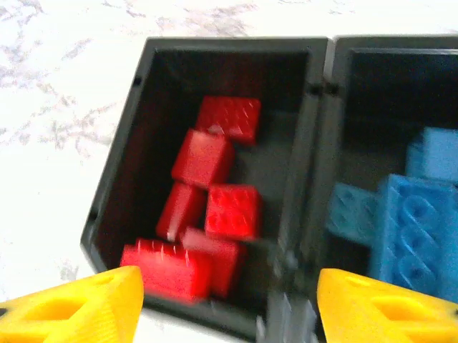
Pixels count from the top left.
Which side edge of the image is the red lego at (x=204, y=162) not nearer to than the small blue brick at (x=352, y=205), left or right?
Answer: right
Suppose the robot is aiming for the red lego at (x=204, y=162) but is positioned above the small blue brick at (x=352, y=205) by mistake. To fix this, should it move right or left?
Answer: left
